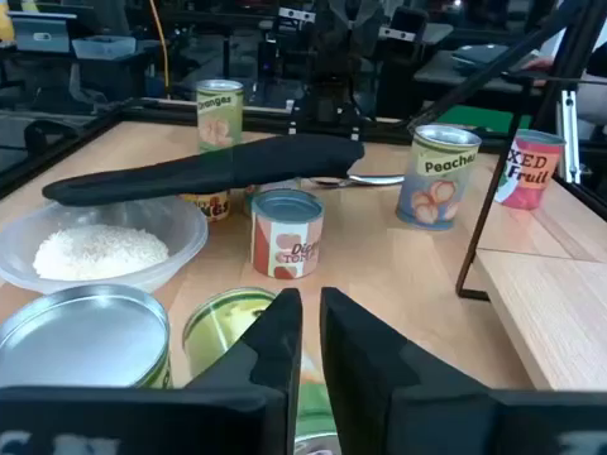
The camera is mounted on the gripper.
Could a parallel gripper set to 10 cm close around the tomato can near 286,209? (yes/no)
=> Yes
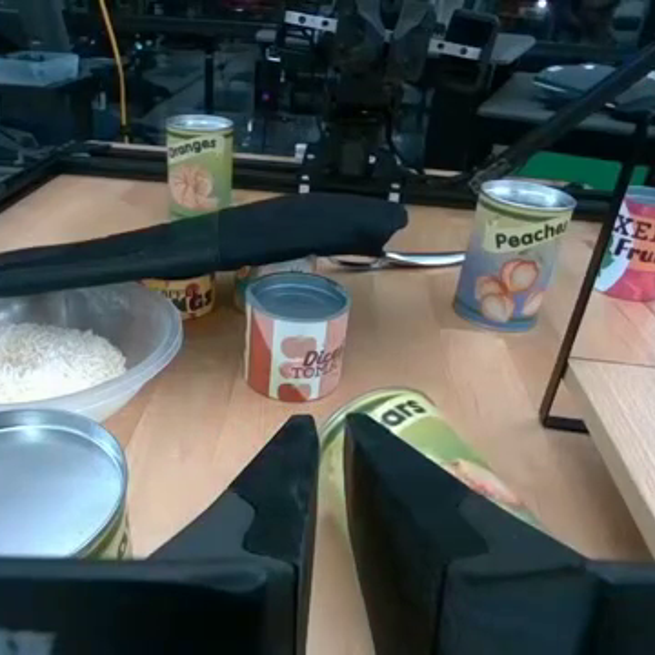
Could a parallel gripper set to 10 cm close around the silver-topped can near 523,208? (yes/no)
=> Yes
